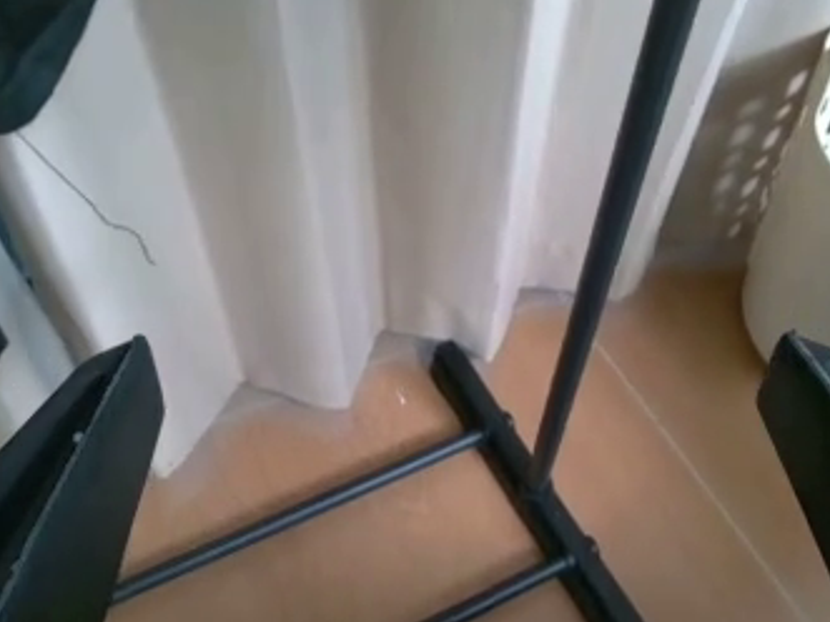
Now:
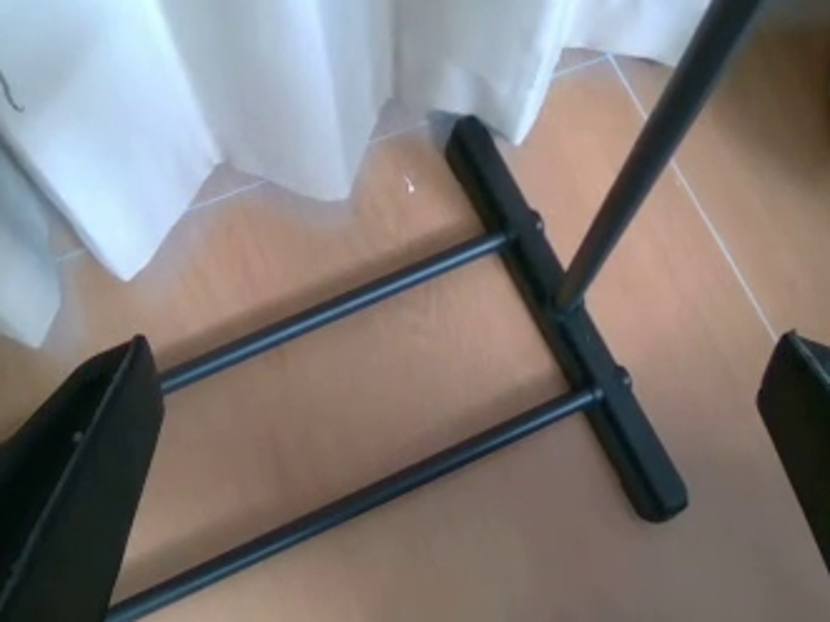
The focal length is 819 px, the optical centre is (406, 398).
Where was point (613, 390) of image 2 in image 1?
[583, 556]
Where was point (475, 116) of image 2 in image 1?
[452, 341]
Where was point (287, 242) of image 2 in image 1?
[297, 445]
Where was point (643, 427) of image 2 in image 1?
[612, 588]
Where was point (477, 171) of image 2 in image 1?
[456, 382]
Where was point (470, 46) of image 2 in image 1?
[443, 284]
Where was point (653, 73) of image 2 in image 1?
hidden
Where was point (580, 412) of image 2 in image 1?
[556, 578]
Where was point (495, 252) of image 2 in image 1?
[473, 446]
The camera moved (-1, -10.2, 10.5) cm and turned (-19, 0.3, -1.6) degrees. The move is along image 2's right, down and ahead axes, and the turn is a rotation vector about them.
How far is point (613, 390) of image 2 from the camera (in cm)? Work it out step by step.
In image 1: (583, 556)
Lens distortion: small
Without the rotation = (583, 556) rotated by (19, -0.3, 1.6) degrees = (576, 287)
Shift in y = 287 - 390 = -103 px
Pixels from centre = 287 - 398 = -111 px
Depth = (focal length · move down - pixels from centre · move ahead) / shift = (819 · (-10.2) - (-111) · 10.5) / (-103) = (-8353.8 - (-1165.5)) / (-103) = -7188.3 / (-103) = 69.8 cm
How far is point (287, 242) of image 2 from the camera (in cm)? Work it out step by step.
In image 1: (297, 445)
Lens distortion: small
Without the rotation = (297, 445) rotated by (19, -0.3, 1.6) degrees = (291, 164)
Shift in y = 164 - 242 = -78 px
Pixels from centre = 164 - 398 = -234 px
Depth = (focal length · move down - pixels from centre · move ahead) / shift = (819 · (-10.2) - (-234) · 10.5) / (-78) = (-8353.8 - (-2457)) / (-78) = -5896.8 / (-78) = 75.6 cm
